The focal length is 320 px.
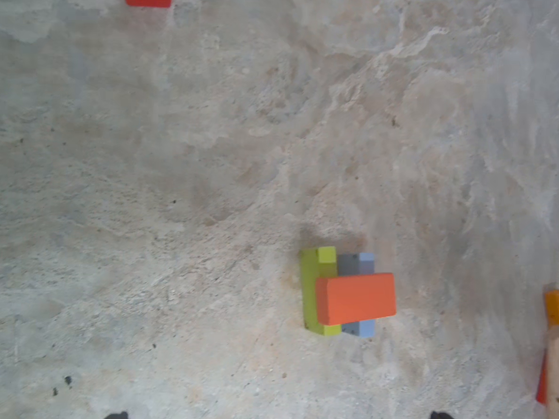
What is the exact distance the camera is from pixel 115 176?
0.209 m

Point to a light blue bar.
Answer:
(365, 330)

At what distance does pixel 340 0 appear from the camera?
1.011ft

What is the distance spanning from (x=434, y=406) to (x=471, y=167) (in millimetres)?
236

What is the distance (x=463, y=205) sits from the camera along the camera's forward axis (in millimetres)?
338

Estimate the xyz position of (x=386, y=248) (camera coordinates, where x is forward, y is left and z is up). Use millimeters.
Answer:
(289, -98, -35)

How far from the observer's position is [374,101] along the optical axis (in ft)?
1.011

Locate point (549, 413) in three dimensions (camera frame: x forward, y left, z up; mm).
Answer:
(141, -129, -91)

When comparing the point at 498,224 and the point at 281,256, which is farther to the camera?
the point at 498,224

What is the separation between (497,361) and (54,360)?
15.96 inches

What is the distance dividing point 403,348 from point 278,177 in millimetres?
186

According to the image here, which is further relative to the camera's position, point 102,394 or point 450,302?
point 450,302

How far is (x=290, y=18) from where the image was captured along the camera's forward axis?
283 millimetres

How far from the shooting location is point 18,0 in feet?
0.672

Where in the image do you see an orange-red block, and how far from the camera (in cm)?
(355,297), 21.5 cm

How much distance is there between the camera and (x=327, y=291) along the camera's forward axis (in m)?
0.206

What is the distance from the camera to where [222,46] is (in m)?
0.254

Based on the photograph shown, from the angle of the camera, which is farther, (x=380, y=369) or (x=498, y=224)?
(x=498, y=224)

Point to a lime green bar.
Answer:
[308,281]

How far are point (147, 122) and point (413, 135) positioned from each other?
244mm
